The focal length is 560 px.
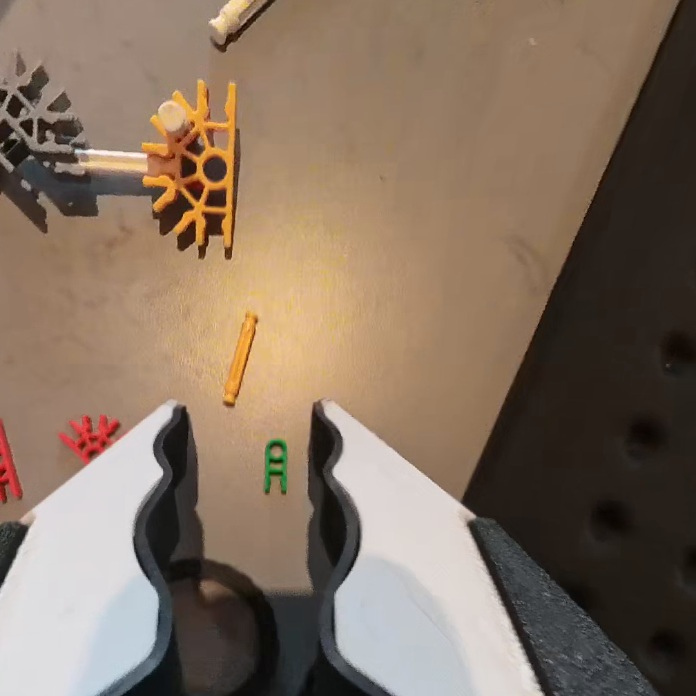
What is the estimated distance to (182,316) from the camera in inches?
6.20

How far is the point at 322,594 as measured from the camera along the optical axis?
0.144 metres

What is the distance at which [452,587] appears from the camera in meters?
0.079

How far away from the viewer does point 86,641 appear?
0.061 metres

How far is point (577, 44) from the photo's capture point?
0.627 feet

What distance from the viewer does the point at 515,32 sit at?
19.0cm

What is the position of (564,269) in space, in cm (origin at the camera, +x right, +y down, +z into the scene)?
(5.6, -1.7, 17.2)

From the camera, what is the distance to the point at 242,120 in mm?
173

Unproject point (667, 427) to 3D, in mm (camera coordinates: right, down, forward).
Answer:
(73, 22, 145)

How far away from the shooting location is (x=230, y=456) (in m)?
0.150

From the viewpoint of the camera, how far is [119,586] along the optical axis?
71mm
